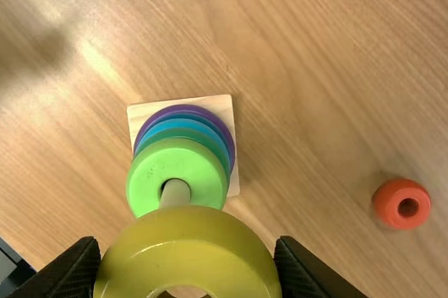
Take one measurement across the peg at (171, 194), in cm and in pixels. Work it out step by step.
Actual size ≈ 1.4 cm
Edges: (161, 194), (190, 194)
Apparent size = 190 - 161 = 29 px
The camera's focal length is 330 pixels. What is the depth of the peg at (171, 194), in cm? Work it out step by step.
Depth = focal length · actual size / apparent size = 330 · 1.4 / 29 = 15.9 cm
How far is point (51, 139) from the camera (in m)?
0.28
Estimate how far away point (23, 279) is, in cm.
31.6
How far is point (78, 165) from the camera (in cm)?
28.8
